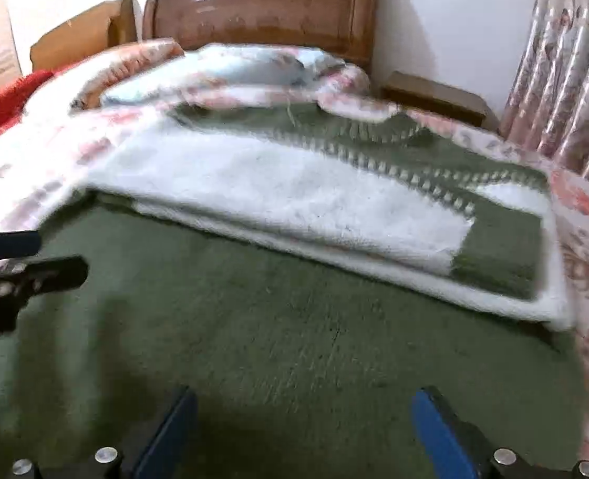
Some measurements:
**Question:** Work out which of the nightstand at (438,91) and the sweater at (307,323) is closer to the camera.
**Answer:** sweater

**Question:** I need to know: is the point at (465,141) over 7 in from the camera?
**Answer:** Yes

**Question:** Which has the larger depth value, the point at (311,363) or the point at (400,217)?
**Answer:** point at (400,217)

**Question:** If you measured straight from the nightstand at (438,91) to the sweater at (307,323) with a ruler, what would you get, in inches? No need to be exact.
**Answer:** 58

**Question:** Looking at this photo, is the point at (38,207) or the point at (226,319) farther from where the picture was taken?
**Answer:** point at (38,207)

**Question:** In terms of distance from the camera, does the point at (350,460) exceed the point at (127,151)?
**Answer:** No

**Question:** I'm wondering how far the point at (465,141) is from the point at (38,207). In inches, please. No need to be exact.
**Answer:** 19

